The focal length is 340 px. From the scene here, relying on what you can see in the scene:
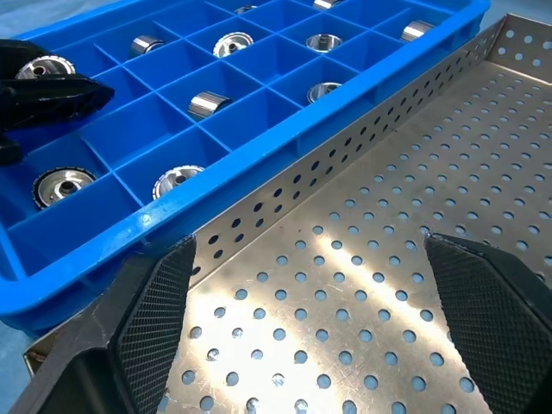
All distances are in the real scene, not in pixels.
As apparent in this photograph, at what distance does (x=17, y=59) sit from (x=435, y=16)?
322 millimetres

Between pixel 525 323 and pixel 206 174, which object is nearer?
pixel 525 323

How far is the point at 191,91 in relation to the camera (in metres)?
0.263

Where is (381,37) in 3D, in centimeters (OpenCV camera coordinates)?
(9.2, -14.0, 28.4)

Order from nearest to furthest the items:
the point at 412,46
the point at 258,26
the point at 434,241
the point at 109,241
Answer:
1. the point at 434,241
2. the point at 109,241
3. the point at 412,46
4. the point at 258,26

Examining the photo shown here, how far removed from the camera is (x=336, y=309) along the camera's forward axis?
7.71 inches

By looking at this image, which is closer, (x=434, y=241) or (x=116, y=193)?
(x=434, y=241)

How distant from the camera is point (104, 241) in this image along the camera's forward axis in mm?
144

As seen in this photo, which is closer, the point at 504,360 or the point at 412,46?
the point at 504,360

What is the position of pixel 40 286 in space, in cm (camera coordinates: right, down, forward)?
(-9.0, 3.2, 13.3)

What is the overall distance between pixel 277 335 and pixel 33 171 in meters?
0.183

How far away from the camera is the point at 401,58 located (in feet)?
0.767

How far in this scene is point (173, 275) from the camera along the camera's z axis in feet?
0.275

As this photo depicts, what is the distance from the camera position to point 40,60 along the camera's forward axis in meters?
0.221

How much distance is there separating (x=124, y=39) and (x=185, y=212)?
21.9 centimetres

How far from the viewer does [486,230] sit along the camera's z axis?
223 mm

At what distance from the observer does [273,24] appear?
0.340m

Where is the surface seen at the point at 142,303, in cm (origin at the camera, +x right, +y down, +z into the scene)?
(-2.5, 1.9, 6.6)

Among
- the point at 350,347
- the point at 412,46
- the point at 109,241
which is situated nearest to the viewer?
the point at 109,241

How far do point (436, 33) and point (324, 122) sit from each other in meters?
0.130

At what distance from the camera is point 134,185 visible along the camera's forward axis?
0.688 feet

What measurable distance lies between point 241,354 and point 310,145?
125 mm
